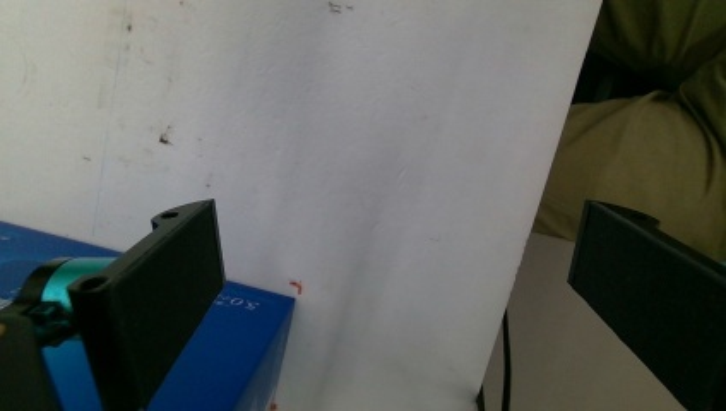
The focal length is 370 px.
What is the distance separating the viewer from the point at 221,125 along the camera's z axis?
25.0 centimetres

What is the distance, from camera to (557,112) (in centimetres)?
24.1

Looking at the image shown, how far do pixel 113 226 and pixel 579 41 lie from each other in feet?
1.11

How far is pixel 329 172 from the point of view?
25.1 centimetres

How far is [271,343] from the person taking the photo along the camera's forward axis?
0.680 ft

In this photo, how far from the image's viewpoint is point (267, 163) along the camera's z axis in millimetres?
252

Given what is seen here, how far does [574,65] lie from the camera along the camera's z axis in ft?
0.78

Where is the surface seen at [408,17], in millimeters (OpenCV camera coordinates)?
(29, -120, 237)

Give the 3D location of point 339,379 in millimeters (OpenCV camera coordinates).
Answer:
(-17, 126, 269)

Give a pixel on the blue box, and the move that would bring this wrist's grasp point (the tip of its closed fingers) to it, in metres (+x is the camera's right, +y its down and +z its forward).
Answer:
(232,341), offset (-0.080, 0.065, 0.084)

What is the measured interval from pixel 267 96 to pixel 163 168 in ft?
0.29

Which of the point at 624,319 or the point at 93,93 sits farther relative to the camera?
the point at 93,93

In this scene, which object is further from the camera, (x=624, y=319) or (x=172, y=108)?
(x=172, y=108)

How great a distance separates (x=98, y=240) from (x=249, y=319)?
13.5 cm

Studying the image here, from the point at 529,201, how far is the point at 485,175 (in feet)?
0.12

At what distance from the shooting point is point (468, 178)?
0.25 m

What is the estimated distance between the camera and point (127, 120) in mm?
252
